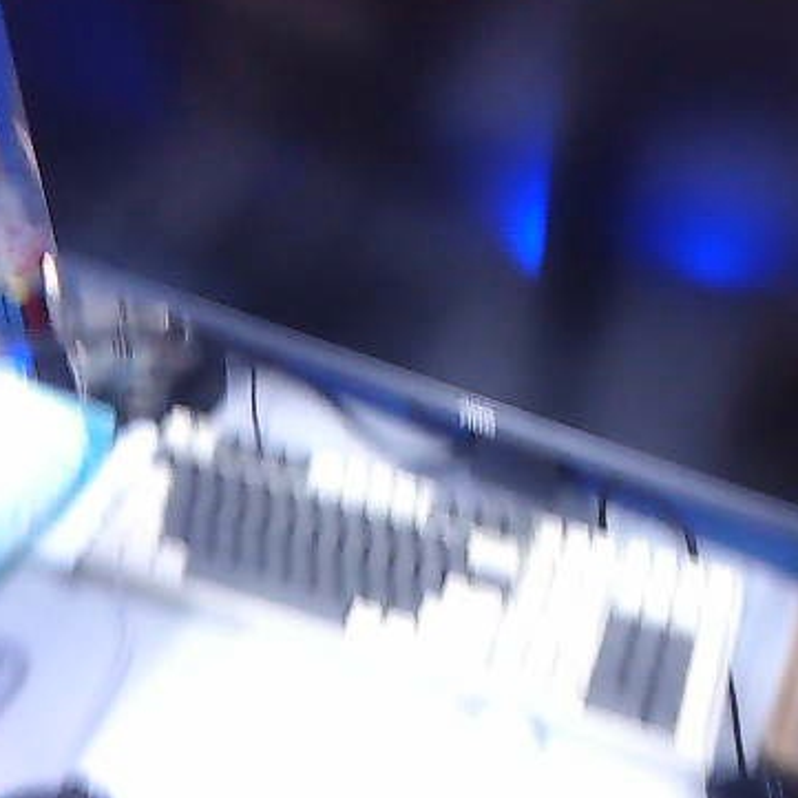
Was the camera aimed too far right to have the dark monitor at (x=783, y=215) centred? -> no
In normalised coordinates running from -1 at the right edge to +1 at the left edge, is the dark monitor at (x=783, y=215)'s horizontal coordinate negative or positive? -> negative
